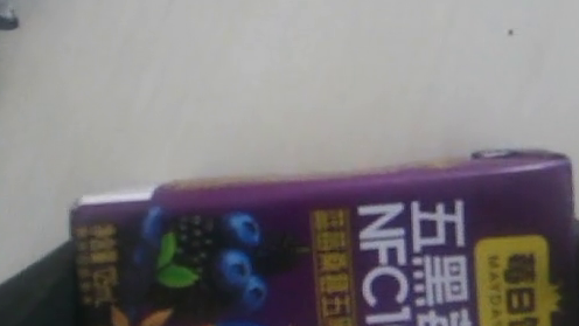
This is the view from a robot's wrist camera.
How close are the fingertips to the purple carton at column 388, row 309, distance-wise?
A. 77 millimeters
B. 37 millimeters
B
